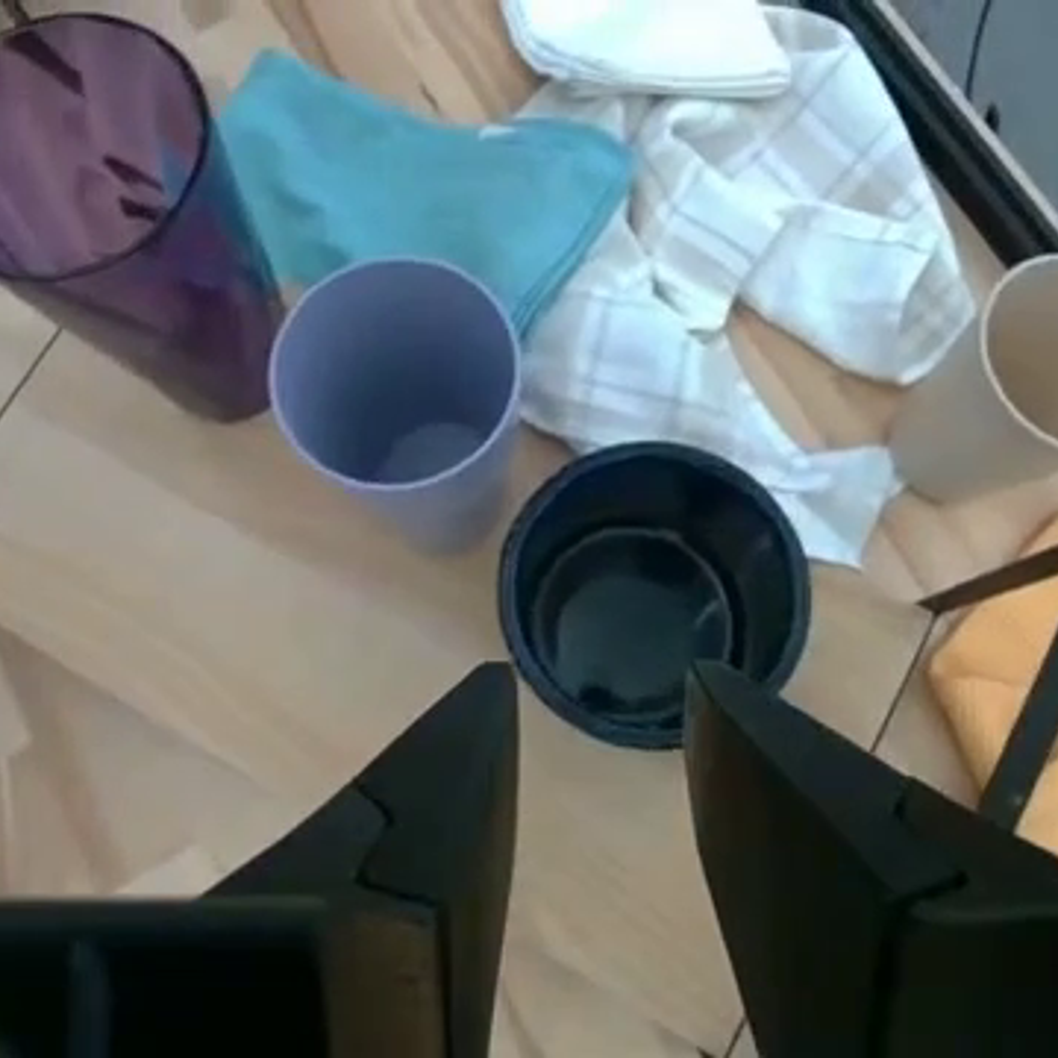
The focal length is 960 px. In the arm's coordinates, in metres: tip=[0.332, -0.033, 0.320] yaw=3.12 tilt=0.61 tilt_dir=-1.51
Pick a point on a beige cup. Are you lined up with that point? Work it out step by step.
Beige cup: at (1056, 386)
Where the gripper would land if lowered vertically: (590, 759)
Gap right in the picture ≈ 0.200 m
Gap up in the picture ≈ 0.154 m
Picture right, in the arm's axes = (cos(yaw), sin(yaw)) = (cos(3.12), sin(3.12)) = (-1.000, 0.022)
Picture up, in the arm's axes = (-sin(yaw), cos(yaw)) = (-0.022, -1.000)
Move = gap right * picture right + gap up * picture up = 0.200 * (-1.000, 0.022) + 0.154 * (-0.022, -1.000) = (-0.203, -0.150) m
Target = tip + move = (0.332, -0.033) + (-0.203, -0.150) = (0.129, -0.183) m
Distance to move = sqrt((-0.203)^2 + (-0.150)^2) = 0.252 m
Lined up (within 0.02 m)? 0.252 >= 0.02, so no
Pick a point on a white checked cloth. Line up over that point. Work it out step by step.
White checked cloth: at (783, 218)
Where the gripper would land if lowered vertically: (590, 759)
Gap right in the picture ≈ 0.099 m
Gap up in the picture ≈ 0.263 m
Picture right, in the arm's axes = (cos(yaw), sin(yaw)) = (cos(3.12), sin(3.12)) = (-1.000, 0.022)
Picture up, in the arm's axes = (-sin(yaw), cos(yaw)) = (-0.022, -1.000)
Move = gap right * picture right + gap up * picture up = 0.099 * (-1.000, 0.022) + 0.263 * (-0.022, -1.000) = (-0.105, -0.261) m
Target = tip + move = (0.332, -0.033) + (-0.105, -0.261) = (0.227, -0.294) m
Distance to move = sqrt((-0.105)^2 + (-0.261)^2) = 0.281 m
Already lined up (within 0.02 m)? 0.281 >= 0.02, so no
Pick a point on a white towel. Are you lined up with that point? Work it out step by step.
White towel: at (627, 48)
Where the gripper would land if lowered vertically: (590, 759)
Gap right in the picture ≈ 0.023 m
Gap up in the picture ≈ 0.339 m
Picture right, in the arm's axes = (cos(yaw), sin(yaw)) = (cos(3.12), sin(3.12)) = (-1.000, 0.022)
Picture up, in the arm's axes = (-sin(yaw), cos(yaw)) = (-0.022, -1.000)
Move = gap right * picture right + gap up * picture up = 0.023 * (-1.000, 0.022) + 0.339 * (-0.022, -1.000) = (-0.030, -0.338) m
Target = tip + move = (0.332, -0.033) + (-0.030, -0.338) = (0.302, -0.371) m
Distance to move = sqrt((-0.030)^2 + (-0.338)^2) = 0.339 m
Lined up (within 0.02 m)? 0.339 >= 0.02, so no
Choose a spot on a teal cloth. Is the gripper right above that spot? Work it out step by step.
Teal cloth: at (371, 180)
Where the gripper would land if lowered vertically: (590, 759)
Gap right in the picture ≈ -0.108 m
Gap up in the picture ≈ 0.290 m
Picture right, in the arm's axes = (cos(yaw), sin(yaw)) = (cos(3.12), sin(3.12)) = (-1.000, 0.022)
Picture up, in the arm's axes = (-sin(yaw), cos(yaw)) = (-0.022, -1.000)
Move = gap right * picture right + gap up * picture up = -0.108 * (-1.000, 0.022) + 0.290 * (-0.022, -1.000) = (0.102, -0.292) m
Target = tip + move = (0.332, -0.033) + (0.102, -0.292) = (0.434, -0.325) m
Distance to move = sqrt(0.102^2 + (-0.292)^2) = 0.309 m
Lined up (within 0.02 m)? 0.309 >= 0.02, so no
